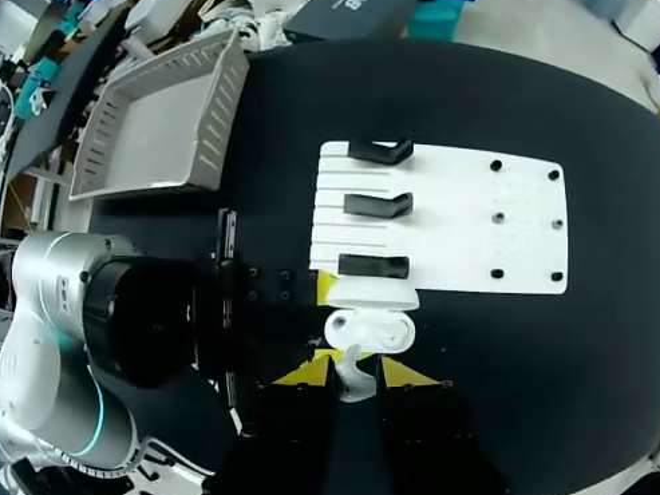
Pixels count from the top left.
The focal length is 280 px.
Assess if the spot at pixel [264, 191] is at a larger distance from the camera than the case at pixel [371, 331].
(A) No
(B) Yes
B
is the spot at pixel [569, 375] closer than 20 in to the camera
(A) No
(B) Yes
B
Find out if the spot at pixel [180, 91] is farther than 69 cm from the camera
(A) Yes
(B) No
B
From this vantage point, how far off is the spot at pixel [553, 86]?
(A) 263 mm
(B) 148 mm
A
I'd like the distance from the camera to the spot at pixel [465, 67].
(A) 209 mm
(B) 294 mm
B
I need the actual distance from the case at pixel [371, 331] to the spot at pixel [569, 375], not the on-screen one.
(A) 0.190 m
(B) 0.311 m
B
